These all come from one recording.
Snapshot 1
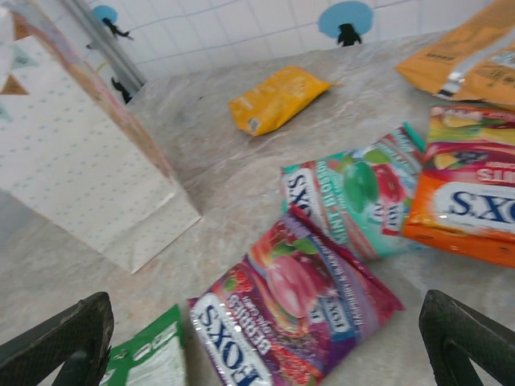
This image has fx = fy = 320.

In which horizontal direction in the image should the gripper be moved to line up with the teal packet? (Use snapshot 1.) Right.
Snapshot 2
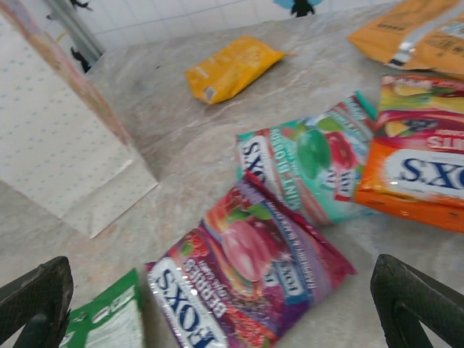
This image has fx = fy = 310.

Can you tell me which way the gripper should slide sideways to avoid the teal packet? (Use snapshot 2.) Left.
